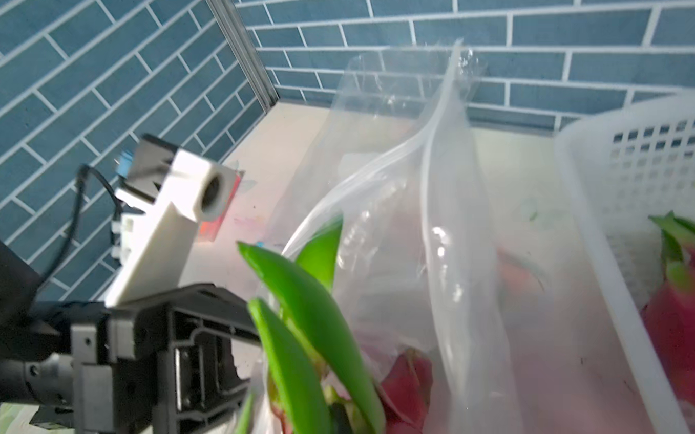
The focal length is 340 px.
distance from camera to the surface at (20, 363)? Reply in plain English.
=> The photo places the surface at (20, 363) at a depth of 15.9 cm.
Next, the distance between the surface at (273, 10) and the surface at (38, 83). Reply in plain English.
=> The surface at (273, 10) and the surface at (38, 83) are 37.5 cm apart.
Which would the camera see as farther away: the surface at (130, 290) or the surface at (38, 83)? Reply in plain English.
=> In terms of distance to the camera, between the surface at (130, 290) and the surface at (38, 83) the larger belongs to the surface at (38, 83).
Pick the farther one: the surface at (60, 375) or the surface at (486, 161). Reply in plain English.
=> Comparing the surface at (486, 161) and the surface at (60, 375), the more distant object is the surface at (486, 161).
